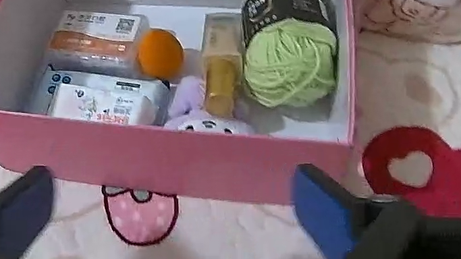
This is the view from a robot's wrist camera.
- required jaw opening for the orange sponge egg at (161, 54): 4.1 cm
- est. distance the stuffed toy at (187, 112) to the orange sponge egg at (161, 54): 6.2 cm
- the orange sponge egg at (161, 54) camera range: 43.6 cm
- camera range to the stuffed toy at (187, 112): 40.0 cm
